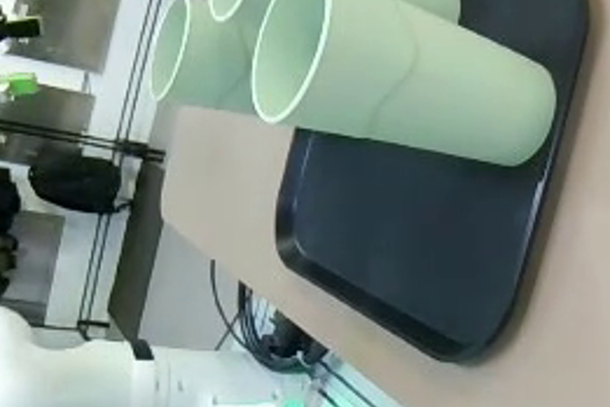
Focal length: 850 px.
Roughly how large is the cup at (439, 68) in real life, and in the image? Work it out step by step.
Actual size ≈ 17.1 cm
Edge pixels: (259, 35), (553, 89)
Size in pixels = sqrt((553 - 259)^2 + (89 - 35)^2) = 299 px
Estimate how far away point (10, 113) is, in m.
4.058
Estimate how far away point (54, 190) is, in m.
4.040
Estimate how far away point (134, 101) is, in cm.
429.2
